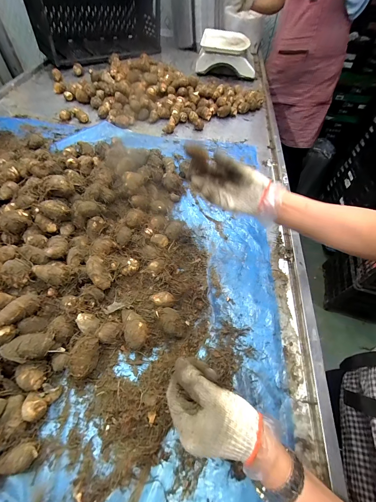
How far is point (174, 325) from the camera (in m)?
0.390
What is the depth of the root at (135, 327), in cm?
40.1
